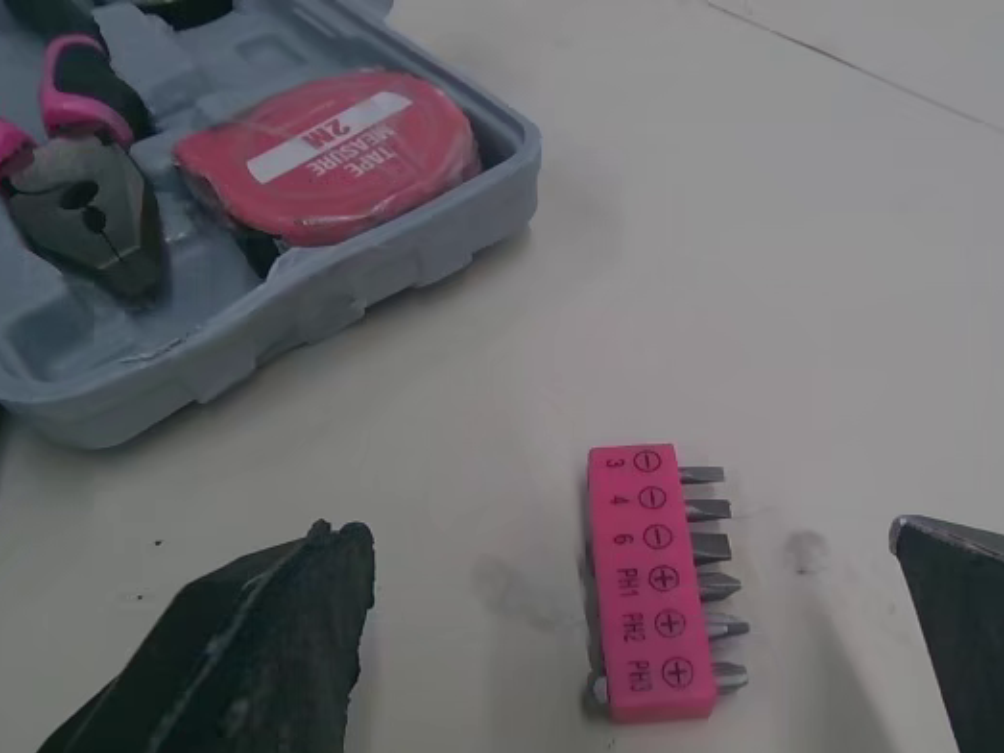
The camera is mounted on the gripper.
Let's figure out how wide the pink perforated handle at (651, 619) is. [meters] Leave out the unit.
0.016
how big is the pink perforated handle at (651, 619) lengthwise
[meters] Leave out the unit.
0.047
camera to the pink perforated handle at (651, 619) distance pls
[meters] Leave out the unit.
0.116
